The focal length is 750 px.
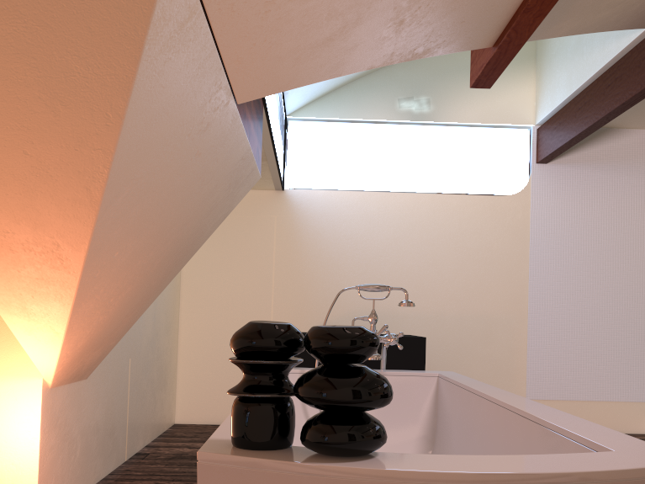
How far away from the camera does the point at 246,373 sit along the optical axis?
1.19 meters

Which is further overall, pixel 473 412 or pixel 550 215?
pixel 550 215

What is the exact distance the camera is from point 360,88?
6.27 metres

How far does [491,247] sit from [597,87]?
1.62 metres

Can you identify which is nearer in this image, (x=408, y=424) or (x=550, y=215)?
(x=408, y=424)

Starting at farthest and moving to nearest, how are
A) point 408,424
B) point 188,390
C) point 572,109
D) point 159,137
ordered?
point 188,390, point 572,109, point 408,424, point 159,137

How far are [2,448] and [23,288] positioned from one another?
3.01 ft

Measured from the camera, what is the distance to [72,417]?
335 cm

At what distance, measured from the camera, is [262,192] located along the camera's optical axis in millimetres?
6120

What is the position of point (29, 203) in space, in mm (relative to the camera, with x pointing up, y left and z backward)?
(102, 789, -2039)

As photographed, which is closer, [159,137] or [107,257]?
[159,137]

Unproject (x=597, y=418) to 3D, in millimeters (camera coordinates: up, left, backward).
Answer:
(-1440, -2248, -5956)

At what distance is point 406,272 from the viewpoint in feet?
19.9

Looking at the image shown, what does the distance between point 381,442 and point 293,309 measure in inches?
193

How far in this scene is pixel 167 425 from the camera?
221 inches

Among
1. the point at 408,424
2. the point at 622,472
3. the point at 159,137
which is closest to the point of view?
the point at 622,472

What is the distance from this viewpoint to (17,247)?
2209mm

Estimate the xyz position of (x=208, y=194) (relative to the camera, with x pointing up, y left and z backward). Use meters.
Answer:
(0.19, 0.45, -2.98)

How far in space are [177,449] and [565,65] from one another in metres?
3.88

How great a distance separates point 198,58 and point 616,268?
5.02m

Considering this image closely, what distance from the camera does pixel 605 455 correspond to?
1185 mm

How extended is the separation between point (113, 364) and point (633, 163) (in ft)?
14.8

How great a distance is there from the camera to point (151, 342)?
498 cm
